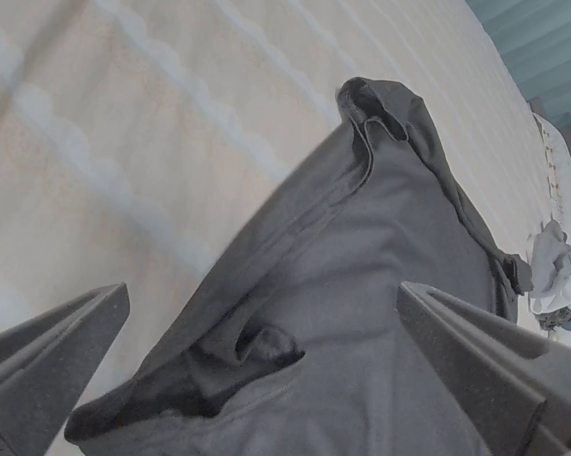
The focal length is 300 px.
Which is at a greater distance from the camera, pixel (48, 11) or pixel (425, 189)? I think pixel (425, 189).
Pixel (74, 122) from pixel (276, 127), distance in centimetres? That's roughly 12.6cm.
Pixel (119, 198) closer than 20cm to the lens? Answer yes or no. Yes.
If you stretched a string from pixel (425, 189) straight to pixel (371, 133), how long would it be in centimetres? The distance is about 9.8cm.
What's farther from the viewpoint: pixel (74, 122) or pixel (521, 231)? I think pixel (521, 231).
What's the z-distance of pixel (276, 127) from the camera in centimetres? 19.3cm.
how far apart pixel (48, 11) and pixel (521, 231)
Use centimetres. Roughly 79.0cm.
